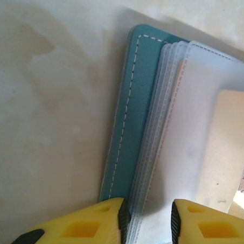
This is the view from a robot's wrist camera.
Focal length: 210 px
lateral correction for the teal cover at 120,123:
left
